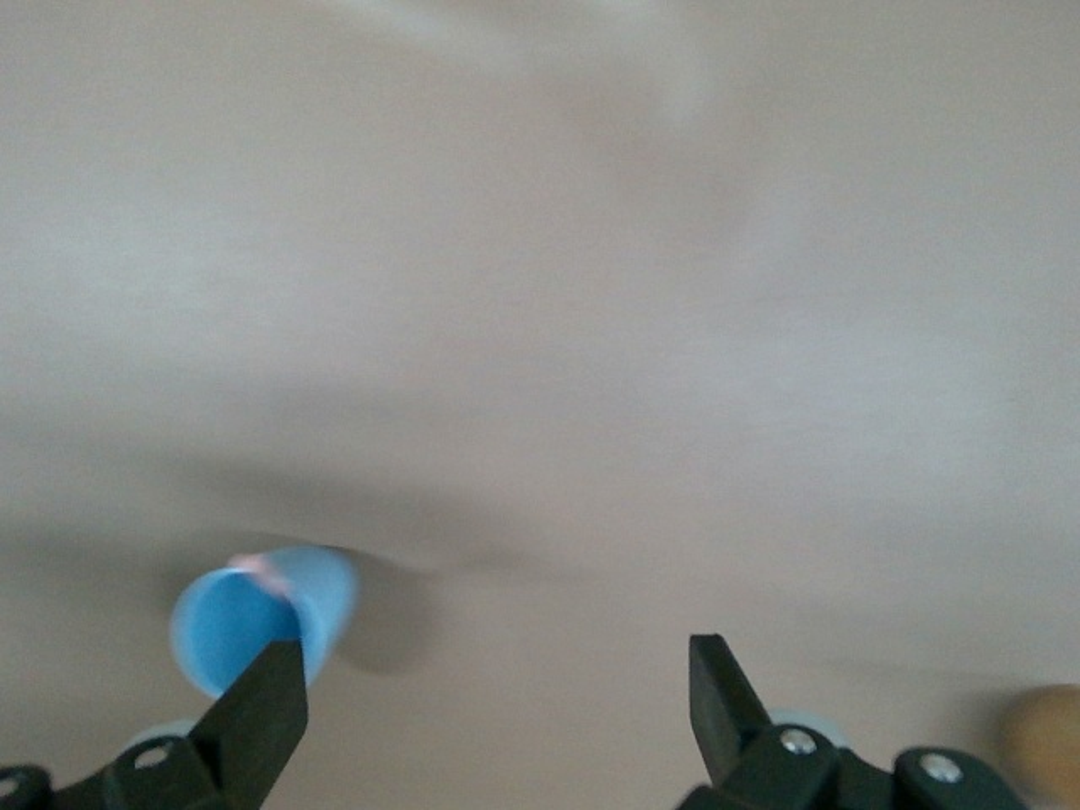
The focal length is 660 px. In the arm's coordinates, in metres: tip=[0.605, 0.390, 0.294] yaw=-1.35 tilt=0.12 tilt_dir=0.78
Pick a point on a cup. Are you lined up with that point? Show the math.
Cup: pixel (260, 618)
Going straight down, the gripper lands at: (551, 487)
Offset right in the picture: about -0.191 m
Offset up in the picture: about -0.081 m
Picture right, in the arm's axes = (cos(yaw), sin(yaw)) = (cos(-1.35), sin(-1.35)) = (0.219, -0.976)
Picture up, in the arm's axes = (-sin(yaw), cos(yaw)) = (0.976, 0.219)
Move = offset right * picture right + offset up * picture up = -0.191 * (0.219, -0.976) + (-0.081) * (0.976, 0.219) = (-0.121, 0.169) m
Goal = tip + move = (0.605, 0.390) + (-0.121, 0.169) = (0.484, 0.559) m
Distance to move = sqrt((-0.121)^2 + 0.169^2) = 0.208 m
Lined up (within 0.02 m)? 0.208 >= 0.02, so no
